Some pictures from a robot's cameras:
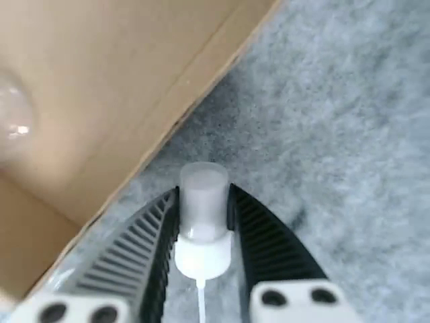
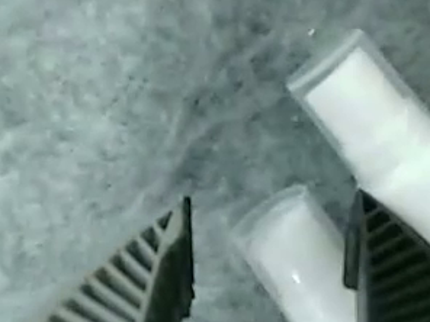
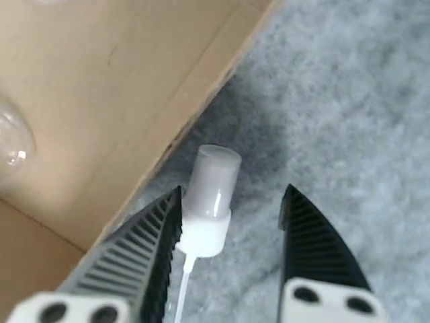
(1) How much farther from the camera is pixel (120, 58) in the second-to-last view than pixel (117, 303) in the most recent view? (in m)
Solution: 0.046 m.
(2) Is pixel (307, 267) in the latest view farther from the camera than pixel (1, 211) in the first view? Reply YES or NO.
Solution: NO.
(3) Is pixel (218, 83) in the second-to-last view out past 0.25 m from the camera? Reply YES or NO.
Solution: NO.
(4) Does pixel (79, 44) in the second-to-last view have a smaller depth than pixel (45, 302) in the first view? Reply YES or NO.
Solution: NO.
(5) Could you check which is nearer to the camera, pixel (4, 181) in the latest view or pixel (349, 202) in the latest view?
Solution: Pixel (349, 202) in the latest view.
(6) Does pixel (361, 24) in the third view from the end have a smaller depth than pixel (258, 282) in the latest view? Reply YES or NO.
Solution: YES.
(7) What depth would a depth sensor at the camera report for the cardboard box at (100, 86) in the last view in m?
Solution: Roughly 0.155 m.
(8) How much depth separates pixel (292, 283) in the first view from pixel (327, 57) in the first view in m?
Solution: Roughly 0.057 m.
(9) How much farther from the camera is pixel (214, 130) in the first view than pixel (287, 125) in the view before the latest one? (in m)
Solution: 0.024 m.
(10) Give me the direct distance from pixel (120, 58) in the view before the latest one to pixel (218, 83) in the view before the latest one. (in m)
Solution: Roughly 0.018 m.
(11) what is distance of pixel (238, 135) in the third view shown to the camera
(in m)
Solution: Roughly 0.142 m.
